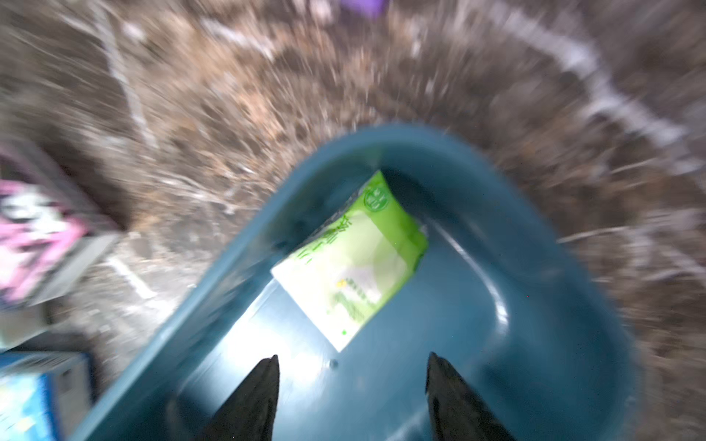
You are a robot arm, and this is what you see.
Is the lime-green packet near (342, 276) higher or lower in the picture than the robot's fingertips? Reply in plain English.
In the picture, the lime-green packet near (342, 276) appears higher than the robot's fingertips.
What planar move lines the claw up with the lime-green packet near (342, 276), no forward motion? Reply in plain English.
In the plane at right angles to the fingers, the tool must move to align with the lime-green packet near (342, 276) by 0.5 cm left and 1.3 cm up.
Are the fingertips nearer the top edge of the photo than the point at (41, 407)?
Yes.
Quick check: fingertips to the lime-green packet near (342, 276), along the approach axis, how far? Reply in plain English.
The gripper's remaining advance to be level with the lime-green packet near (342, 276) is 3.6 cm.
